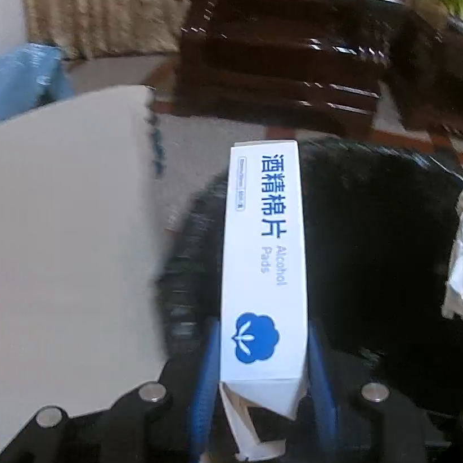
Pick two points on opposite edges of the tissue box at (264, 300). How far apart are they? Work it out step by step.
True span ≈ 2.9 cm
Endpoints: (221, 299), (306, 301)
Span in pixels = √((306 - 221)² + (301 - 299)²) = 85 px
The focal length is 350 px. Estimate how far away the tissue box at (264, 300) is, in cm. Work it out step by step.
Distance = focal length · true span / span in pixels = 350 · 2.9 / 85 = 11.9 cm
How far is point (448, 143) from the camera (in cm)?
138.9
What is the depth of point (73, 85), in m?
1.637
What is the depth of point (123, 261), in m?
0.274
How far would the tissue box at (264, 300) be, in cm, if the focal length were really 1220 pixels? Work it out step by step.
Distance = focal length · true span / span in pixels = 1220 · 2.9 / 85 = 41.6 cm
